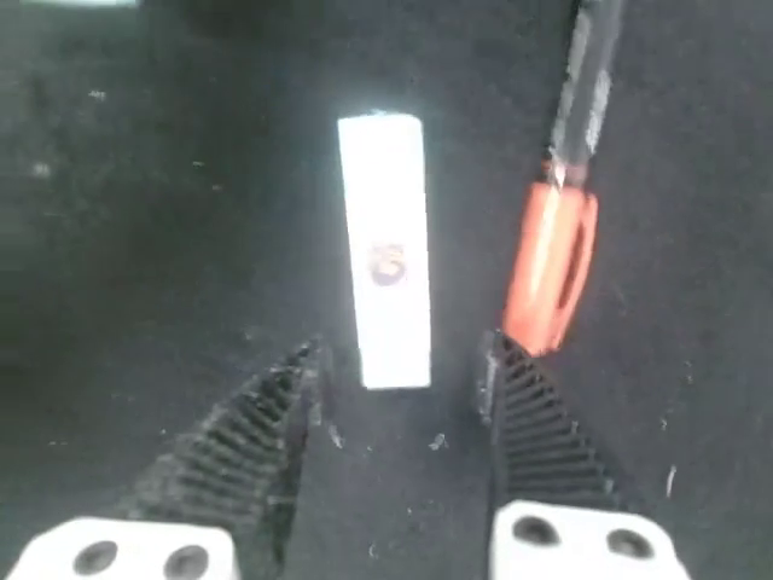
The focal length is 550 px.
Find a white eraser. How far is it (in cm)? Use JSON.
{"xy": [382, 145], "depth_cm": 12.6}
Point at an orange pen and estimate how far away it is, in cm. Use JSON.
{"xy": [553, 256], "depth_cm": 13.5}
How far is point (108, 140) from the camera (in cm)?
12.8
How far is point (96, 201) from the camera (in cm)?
13.1
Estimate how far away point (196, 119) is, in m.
0.128
